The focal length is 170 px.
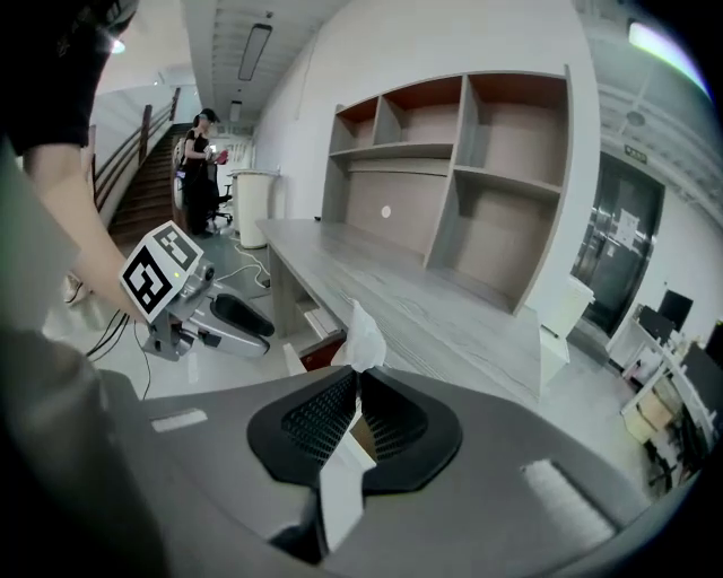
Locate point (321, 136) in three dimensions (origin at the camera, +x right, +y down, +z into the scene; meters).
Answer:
(-0.283, -1.029, 0.947)

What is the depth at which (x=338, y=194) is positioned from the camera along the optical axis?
2.688 ft

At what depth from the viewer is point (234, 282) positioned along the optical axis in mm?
953

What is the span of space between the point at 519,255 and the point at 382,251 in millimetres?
398

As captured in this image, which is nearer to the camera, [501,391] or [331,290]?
[501,391]

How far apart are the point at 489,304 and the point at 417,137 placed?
60.9 centimetres

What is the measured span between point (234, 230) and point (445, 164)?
2605 millimetres

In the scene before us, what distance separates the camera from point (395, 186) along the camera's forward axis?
2.019ft

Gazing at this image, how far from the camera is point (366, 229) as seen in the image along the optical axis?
793 mm

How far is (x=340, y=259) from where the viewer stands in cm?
40.7

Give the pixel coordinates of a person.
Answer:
(206, 152)

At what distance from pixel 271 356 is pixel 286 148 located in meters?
1.97

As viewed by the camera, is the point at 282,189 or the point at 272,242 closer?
the point at 272,242

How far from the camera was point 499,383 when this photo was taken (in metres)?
0.15

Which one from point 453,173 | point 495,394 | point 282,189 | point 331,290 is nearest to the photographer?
point 495,394

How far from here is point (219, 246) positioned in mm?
1454

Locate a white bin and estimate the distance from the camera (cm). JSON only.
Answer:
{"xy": [254, 208], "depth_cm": 135.9}

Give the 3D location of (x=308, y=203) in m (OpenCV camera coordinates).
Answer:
(-0.410, -0.620, 1.215)

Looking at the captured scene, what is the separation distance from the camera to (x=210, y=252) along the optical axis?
1.31 metres
